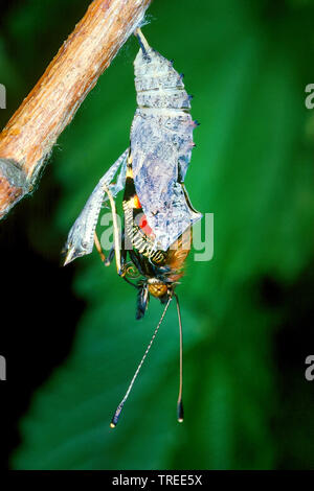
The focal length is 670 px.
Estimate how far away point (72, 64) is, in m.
0.068
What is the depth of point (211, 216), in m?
0.097
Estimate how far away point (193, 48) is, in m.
0.095
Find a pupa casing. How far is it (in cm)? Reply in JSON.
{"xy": [162, 146], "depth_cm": 7.1}
